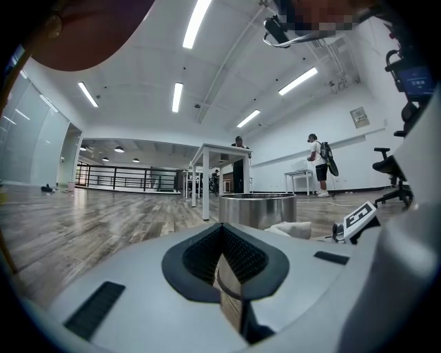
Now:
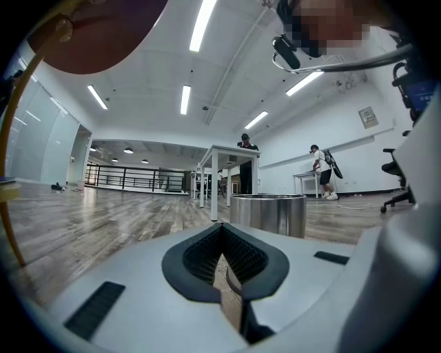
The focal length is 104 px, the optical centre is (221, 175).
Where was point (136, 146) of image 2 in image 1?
[127, 145]
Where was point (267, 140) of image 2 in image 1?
[258, 139]
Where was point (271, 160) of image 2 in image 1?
[262, 158]
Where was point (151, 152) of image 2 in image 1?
[143, 150]
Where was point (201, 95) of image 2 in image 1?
[193, 93]
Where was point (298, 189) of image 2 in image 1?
[289, 187]
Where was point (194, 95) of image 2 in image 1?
[186, 93]
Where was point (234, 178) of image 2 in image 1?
[226, 176]
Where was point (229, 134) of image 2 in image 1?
[221, 133]
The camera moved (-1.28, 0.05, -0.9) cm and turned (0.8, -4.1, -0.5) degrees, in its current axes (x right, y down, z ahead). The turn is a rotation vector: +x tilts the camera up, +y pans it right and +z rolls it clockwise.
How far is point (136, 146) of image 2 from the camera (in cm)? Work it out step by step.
Match in image 1: (127, 145)
Lens distortion: too large to triangulate
Depth by eye ≈ 530.9 cm
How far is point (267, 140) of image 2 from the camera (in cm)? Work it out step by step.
Match in image 1: (258, 139)
Lens distortion: small
With the camera's turn undone = (258, 139) rotated by (-0.8, 4.1, 0.5) degrees = (267, 140)
Disparity in x = 267 − 267 = 0 px, too small to triangulate
Depth by eye ≈ 491.6 cm
